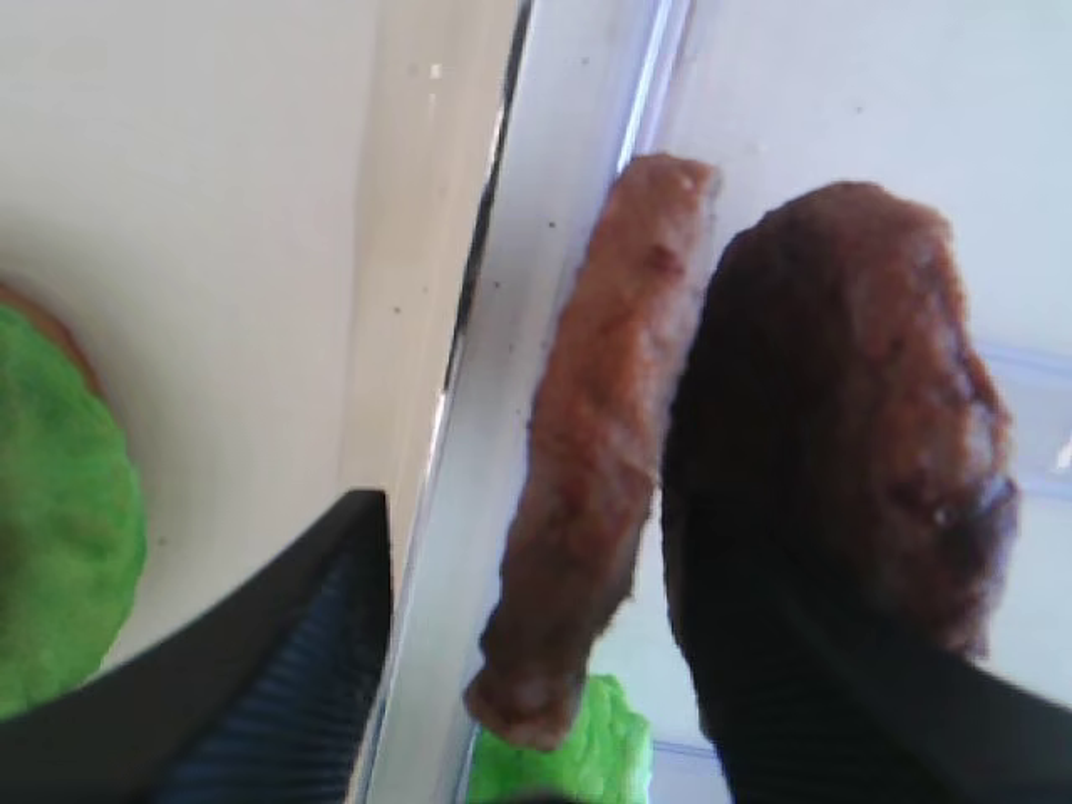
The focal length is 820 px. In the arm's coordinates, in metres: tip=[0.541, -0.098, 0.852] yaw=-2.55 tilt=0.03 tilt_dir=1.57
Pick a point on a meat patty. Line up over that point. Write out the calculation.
Meat patty: pixel (627, 325)
Spot straight below the gripper: (537, 544)
Gap right in the image ≈ 0.011 m
Gap up in the image ≈ 0.040 m
Image right, in the arm's axes = (cos(yaw), sin(yaw)) = (cos(-2.55), sin(-2.55)) = (-0.830, -0.558)
Image up, in the arm's axes = (-sin(yaw), cos(yaw)) = (0.558, -0.830)
Move = gap right × image right + gap up × image up = 0.011 × (-0.830, -0.558) + 0.040 × (0.558, -0.830) = (0.013, -0.039) m
New position = tip + move = (0.541, -0.098) + (0.013, -0.039) = (0.554, -0.137) m
Distance to move = √(0.013² + (-0.039)²) = 0.041 m
Lined up before the move (within 0.02 m)? 0.041 ≥ 0.02, so no
